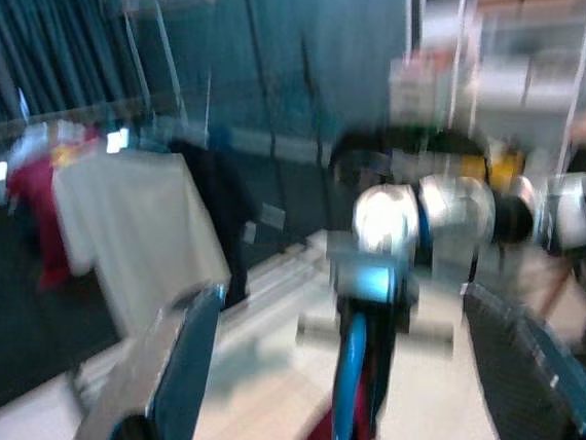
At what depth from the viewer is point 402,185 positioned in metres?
0.407

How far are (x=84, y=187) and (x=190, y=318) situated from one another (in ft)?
3.897

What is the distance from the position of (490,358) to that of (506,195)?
0.378 metres

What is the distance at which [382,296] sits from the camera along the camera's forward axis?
11.32 inches

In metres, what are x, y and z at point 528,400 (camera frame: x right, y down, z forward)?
(0.045, 0.034, 0.077)

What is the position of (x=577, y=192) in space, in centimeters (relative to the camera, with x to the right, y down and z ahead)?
(28.0, -2.7, 40.0)

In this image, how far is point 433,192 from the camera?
38.9 centimetres

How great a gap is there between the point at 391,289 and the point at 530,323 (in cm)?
20.8

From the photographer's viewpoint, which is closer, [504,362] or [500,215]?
[504,362]

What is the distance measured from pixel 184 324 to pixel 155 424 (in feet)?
0.069

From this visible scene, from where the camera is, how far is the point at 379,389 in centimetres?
29.3

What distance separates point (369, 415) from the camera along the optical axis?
27.6cm

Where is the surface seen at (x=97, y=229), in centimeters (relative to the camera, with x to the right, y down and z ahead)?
(-54.9, 2.8, 118.2)

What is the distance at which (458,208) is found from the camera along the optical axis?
1.270ft

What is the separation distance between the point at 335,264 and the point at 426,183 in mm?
150

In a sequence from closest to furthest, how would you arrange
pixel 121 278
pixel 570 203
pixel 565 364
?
pixel 565 364
pixel 570 203
pixel 121 278

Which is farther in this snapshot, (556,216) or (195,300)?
(556,216)

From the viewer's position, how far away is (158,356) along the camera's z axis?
0.076 m

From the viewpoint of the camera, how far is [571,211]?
401 mm

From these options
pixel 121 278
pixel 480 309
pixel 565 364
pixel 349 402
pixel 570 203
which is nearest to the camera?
pixel 565 364

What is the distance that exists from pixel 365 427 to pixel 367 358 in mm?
45

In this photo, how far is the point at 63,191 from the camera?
1.145m

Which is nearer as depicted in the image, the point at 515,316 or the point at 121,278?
the point at 515,316
